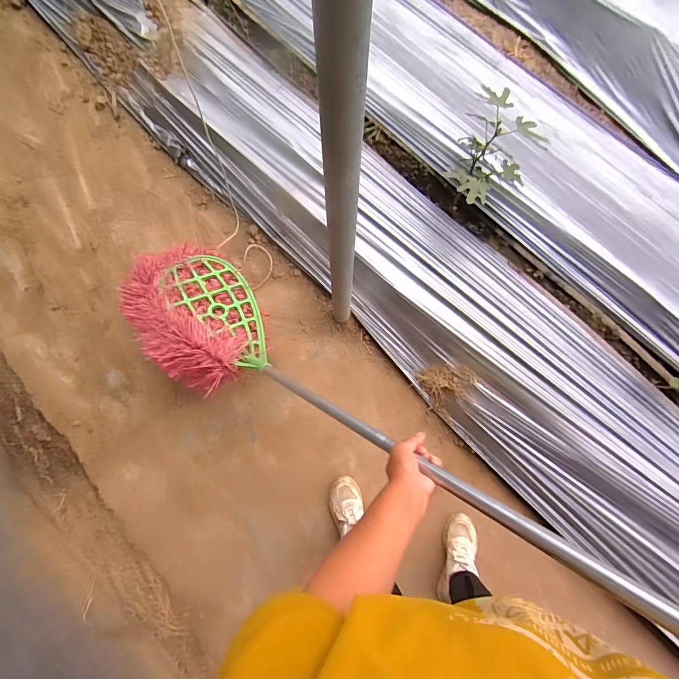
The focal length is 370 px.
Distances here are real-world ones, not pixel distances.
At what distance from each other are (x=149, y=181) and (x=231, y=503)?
1.25 metres

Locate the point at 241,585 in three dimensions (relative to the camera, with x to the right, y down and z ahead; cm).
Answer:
(-31.8, 80.4, 121.5)

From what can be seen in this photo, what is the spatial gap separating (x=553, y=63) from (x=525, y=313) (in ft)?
3.89

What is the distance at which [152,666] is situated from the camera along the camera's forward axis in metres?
1.18

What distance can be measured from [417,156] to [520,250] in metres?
0.50

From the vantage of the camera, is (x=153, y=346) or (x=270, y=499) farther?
(x=270, y=499)

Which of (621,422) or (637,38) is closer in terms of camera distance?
(621,422)

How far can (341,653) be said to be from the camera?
24.1 centimetres

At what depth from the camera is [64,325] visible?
4.574 ft

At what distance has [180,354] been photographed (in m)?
1.03

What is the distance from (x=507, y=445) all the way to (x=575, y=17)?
1773mm

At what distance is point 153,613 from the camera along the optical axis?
4.024 ft

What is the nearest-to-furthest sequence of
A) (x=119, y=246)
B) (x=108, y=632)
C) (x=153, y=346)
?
(x=153, y=346) < (x=108, y=632) < (x=119, y=246)

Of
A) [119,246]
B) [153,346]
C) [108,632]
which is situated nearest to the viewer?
[153,346]

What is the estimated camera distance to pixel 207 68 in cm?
139.6

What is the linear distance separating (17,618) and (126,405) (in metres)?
0.62

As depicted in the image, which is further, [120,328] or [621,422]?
[120,328]

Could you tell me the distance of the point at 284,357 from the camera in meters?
1.34

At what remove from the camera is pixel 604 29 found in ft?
4.92

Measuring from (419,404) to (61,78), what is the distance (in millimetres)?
1952

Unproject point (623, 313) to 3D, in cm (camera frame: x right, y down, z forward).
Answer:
(95.2, -8.7, 124.8)

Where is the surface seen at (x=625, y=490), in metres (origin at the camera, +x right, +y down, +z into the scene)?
(0.915, 0.481, 1.191)

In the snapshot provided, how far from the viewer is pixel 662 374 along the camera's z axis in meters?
1.22
